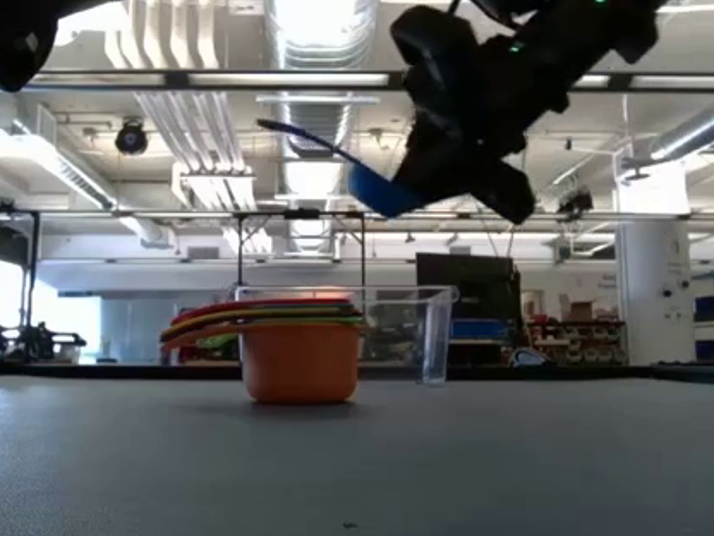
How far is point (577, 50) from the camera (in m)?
0.37
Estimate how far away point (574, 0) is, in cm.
37.2
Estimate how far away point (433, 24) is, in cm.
32.7
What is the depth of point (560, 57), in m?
0.36
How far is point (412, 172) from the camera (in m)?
0.39
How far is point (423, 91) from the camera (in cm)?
44.2
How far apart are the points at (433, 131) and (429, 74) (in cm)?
5.5
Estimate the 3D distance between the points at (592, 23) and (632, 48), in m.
0.05
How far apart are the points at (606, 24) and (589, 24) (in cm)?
1.3
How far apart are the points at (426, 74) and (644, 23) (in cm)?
14.5
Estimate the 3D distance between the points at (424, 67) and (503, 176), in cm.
10.1
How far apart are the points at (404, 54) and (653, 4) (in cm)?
19.3
